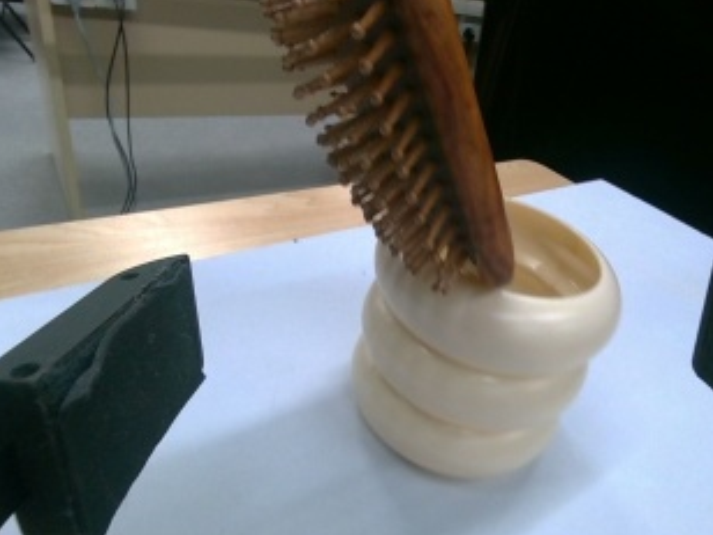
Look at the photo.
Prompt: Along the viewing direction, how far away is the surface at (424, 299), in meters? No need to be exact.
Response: approximately 0.18 m

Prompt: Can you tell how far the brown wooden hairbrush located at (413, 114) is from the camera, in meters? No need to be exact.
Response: approximately 0.12 m

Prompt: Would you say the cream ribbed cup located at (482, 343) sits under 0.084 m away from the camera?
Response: no

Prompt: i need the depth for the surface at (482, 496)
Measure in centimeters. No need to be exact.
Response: approximately 22 cm

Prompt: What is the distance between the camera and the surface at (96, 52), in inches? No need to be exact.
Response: approximately 49 in

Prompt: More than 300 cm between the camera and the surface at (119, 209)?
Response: no

